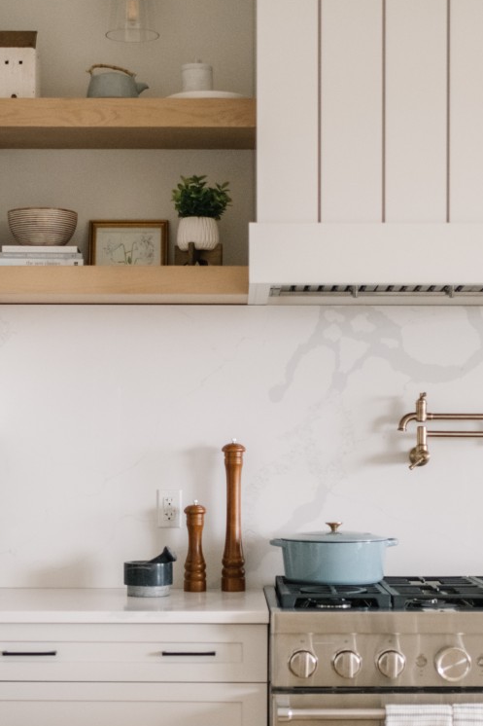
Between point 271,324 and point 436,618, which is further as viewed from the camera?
point 271,324

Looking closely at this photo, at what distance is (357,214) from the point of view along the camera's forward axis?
3.22 meters

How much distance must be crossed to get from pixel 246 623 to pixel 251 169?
135 centimetres

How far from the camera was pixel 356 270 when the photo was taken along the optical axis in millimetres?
3188

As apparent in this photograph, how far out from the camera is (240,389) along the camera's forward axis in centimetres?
362

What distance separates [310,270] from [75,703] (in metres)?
1.23

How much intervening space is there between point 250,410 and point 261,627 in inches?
30.2

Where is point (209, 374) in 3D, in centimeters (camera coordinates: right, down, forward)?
(-9, 3, 363)

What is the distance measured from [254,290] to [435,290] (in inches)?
21.0

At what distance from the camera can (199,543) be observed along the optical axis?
3.45 metres

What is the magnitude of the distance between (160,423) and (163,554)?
43 cm

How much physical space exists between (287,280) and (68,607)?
3.26 feet

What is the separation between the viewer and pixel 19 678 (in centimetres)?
303

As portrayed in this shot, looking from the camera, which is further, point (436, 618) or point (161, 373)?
point (161, 373)

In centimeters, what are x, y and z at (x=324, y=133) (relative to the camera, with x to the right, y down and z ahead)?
(20, -57, 323)

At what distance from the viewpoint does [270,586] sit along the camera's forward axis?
11.5 ft

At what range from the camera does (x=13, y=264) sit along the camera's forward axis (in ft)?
11.0

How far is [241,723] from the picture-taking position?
9.91 feet

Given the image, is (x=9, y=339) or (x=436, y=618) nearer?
(x=436, y=618)

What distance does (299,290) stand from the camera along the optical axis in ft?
11.5

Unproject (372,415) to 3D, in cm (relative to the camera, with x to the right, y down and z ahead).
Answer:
(38, 15, 363)
